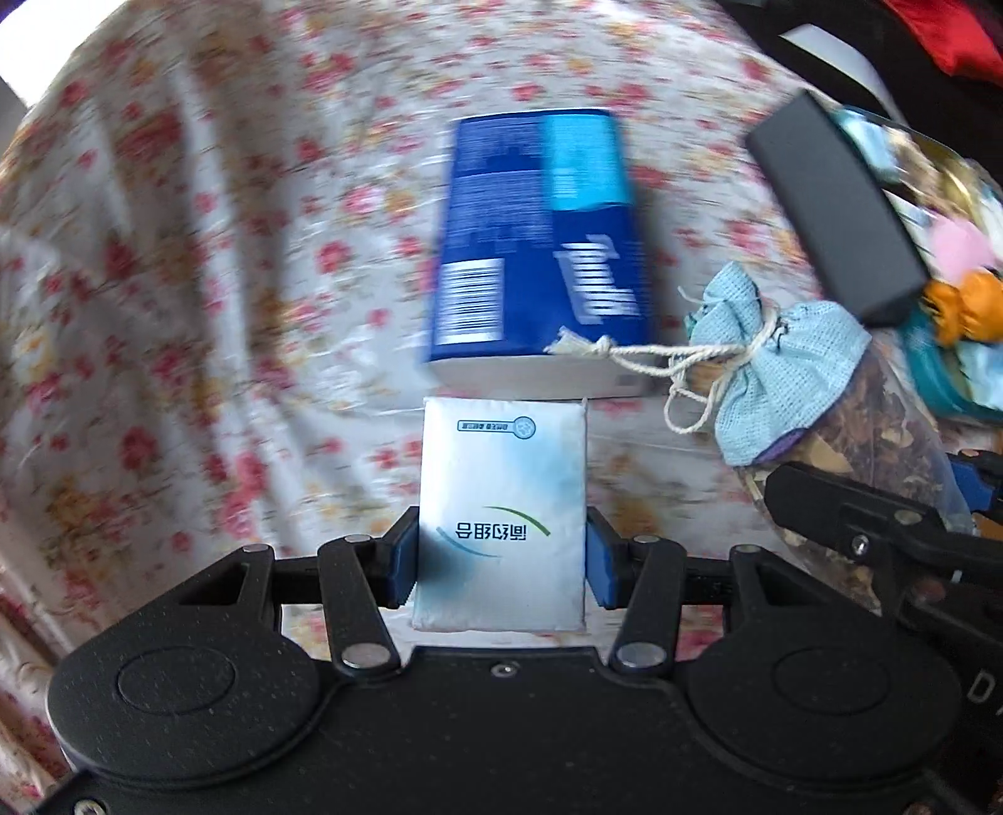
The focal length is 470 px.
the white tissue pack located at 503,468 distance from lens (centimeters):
12.5
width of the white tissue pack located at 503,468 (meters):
0.044
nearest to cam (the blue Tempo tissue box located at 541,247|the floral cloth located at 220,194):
blue Tempo tissue box
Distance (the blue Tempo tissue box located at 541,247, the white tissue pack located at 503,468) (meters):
0.104
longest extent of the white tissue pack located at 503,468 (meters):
0.063
